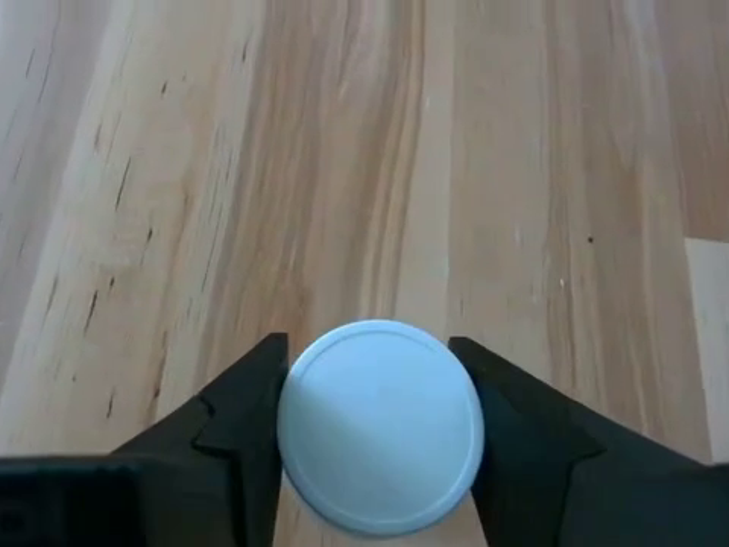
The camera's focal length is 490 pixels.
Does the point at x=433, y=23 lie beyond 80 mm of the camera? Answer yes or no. Yes.
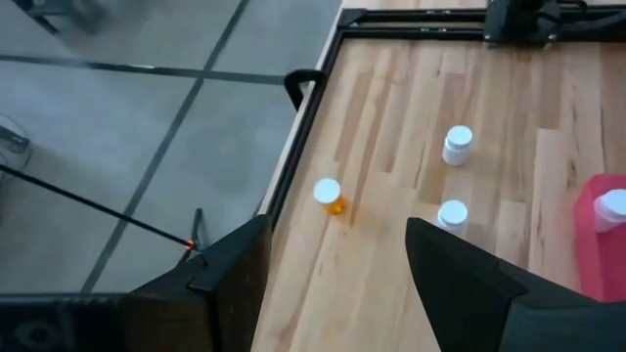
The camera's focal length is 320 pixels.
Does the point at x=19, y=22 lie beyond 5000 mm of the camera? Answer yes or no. No.
